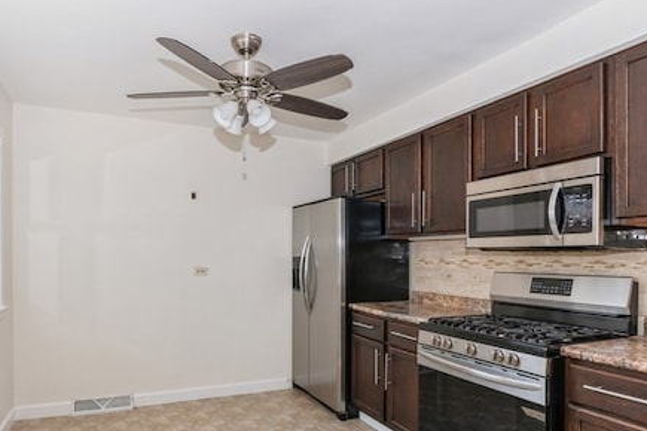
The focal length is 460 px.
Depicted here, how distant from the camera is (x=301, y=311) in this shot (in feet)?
14.2

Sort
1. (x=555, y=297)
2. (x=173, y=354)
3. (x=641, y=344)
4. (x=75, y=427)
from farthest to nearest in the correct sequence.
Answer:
1. (x=173, y=354)
2. (x=75, y=427)
3. (x=555, y=297)
4. (x=641, y=344)

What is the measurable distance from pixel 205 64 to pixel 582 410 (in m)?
2.23

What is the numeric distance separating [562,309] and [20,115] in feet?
13.6

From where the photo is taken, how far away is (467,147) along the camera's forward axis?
3.14 meters

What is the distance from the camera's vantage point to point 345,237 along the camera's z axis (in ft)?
12.4

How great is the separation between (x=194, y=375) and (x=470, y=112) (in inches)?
125

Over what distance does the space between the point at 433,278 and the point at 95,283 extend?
286cm

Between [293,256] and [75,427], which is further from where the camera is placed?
[293,256]

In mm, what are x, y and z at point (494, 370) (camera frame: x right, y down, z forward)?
(841, 777, 2310)

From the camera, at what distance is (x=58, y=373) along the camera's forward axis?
356cm

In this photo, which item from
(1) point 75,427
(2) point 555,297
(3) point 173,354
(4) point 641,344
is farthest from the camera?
(3) point 173,354

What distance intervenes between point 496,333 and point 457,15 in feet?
5.32

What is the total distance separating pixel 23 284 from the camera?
3501 mm

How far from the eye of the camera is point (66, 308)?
363 cm

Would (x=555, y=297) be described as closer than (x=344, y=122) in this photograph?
Yes

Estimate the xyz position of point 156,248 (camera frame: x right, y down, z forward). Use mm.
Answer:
(-1513, 306, 4019)

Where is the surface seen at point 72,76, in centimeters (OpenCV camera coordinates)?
(-173, -95, 307)

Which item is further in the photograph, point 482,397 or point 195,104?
point 195,104

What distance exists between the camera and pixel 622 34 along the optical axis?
227cm

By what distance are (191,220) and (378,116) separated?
6.29ft

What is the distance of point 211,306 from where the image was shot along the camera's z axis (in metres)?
4.20

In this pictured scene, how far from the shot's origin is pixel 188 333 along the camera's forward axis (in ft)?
13.4
